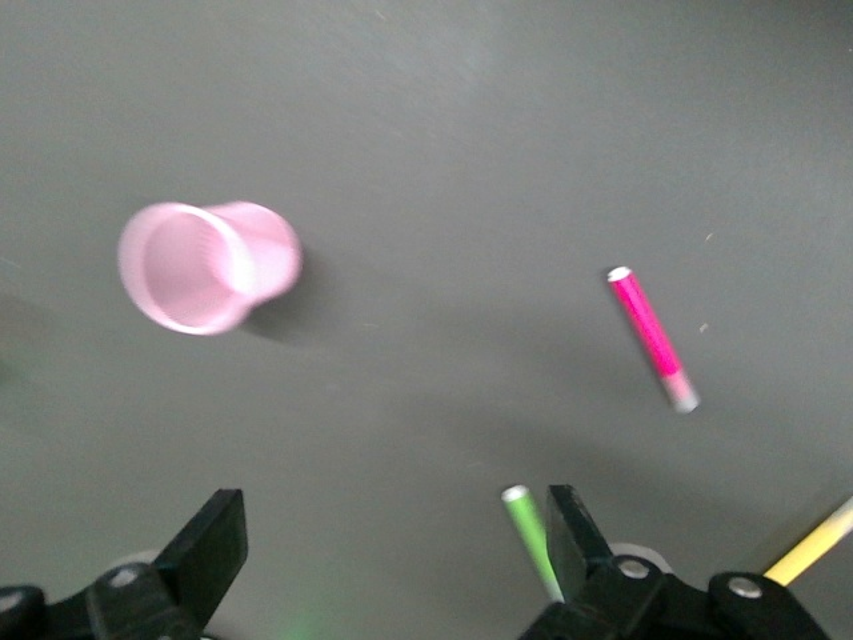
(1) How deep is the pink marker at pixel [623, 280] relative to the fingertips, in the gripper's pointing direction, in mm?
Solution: 241 millimeters.
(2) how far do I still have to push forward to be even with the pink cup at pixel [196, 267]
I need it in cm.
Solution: 26.4 centimeters.
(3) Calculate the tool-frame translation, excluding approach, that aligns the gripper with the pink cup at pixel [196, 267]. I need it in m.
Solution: Left 0.181 meters and up 0.087 meters.
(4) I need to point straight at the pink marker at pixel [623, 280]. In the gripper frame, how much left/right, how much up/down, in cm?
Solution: Right 15.8 centimeters and up 7.6 centimeters.
